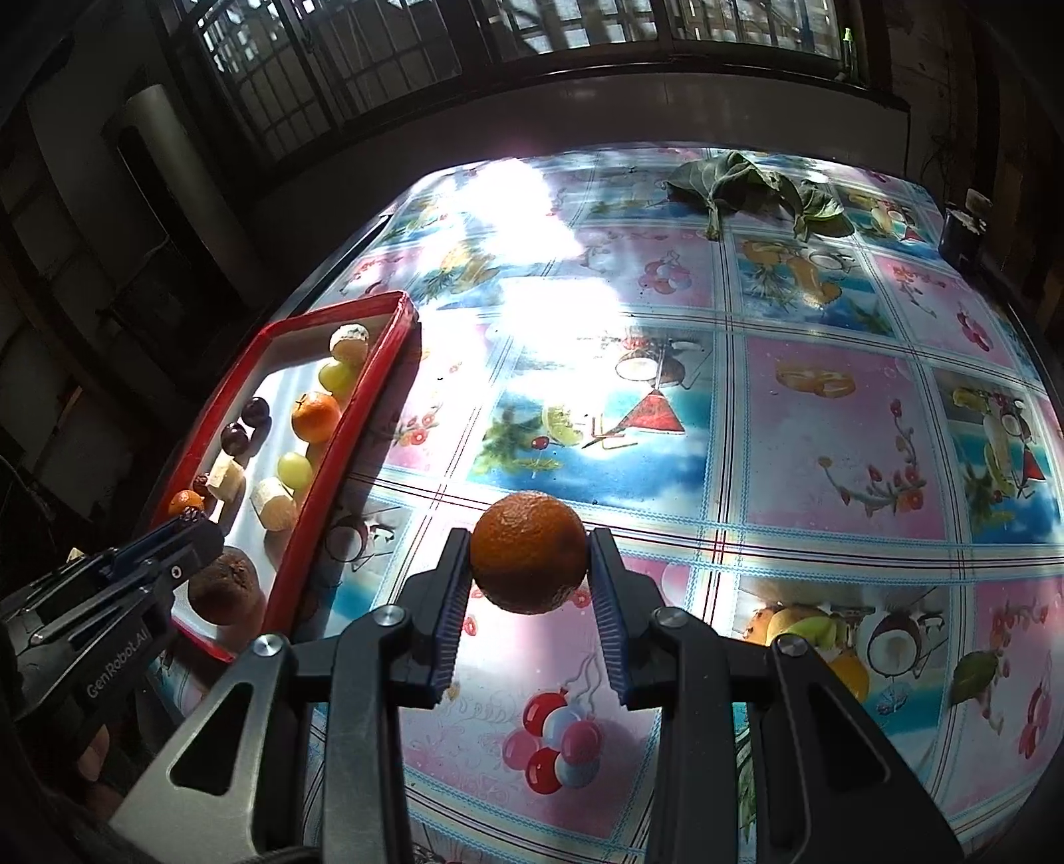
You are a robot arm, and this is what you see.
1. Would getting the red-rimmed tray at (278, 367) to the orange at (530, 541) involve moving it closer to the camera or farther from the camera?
closer
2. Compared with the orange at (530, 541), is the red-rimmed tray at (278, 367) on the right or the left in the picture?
left
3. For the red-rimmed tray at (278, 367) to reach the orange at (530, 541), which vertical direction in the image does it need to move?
down
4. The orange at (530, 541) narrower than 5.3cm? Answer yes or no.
yes
